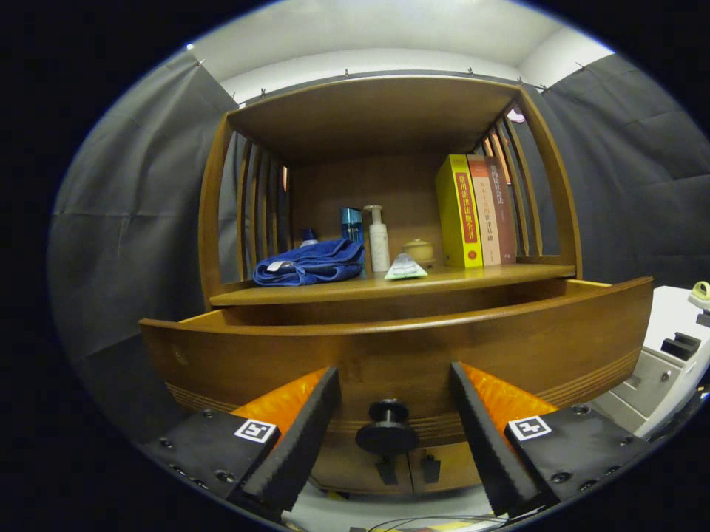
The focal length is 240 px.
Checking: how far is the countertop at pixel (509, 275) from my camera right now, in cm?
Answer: 25.1 centimeters.
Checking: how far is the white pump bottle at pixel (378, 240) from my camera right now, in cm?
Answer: 59.0 centimeters.
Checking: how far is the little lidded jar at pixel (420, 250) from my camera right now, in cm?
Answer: 52.9 centimeters.
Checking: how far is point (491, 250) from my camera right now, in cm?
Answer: 41.9 centimeters.
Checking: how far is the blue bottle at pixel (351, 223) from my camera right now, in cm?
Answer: 58.0 centimeters.
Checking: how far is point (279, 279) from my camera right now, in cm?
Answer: 41.2 centimeters.
